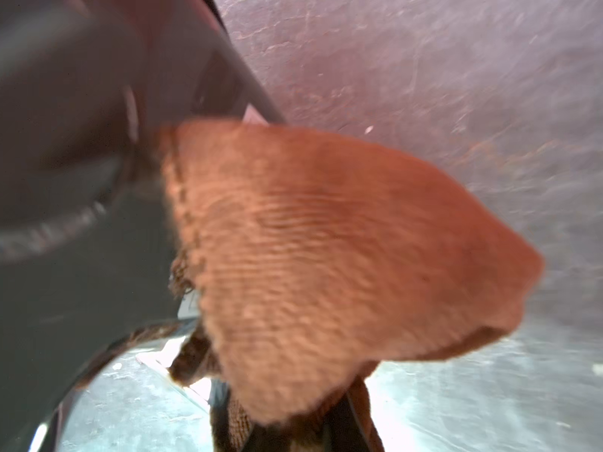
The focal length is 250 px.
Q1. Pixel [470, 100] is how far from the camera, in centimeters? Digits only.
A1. 22.9

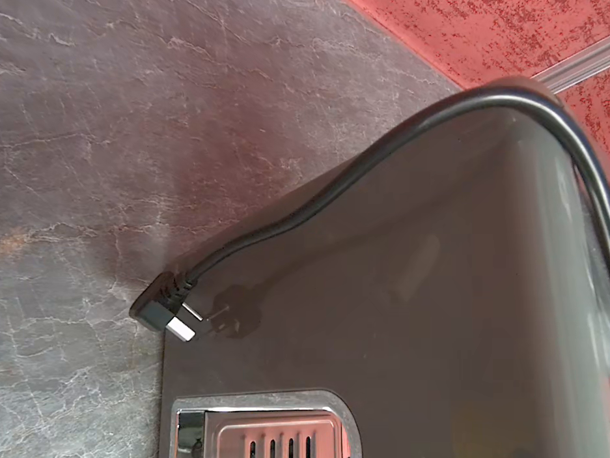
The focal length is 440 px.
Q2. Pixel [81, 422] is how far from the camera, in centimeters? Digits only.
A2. 26.8

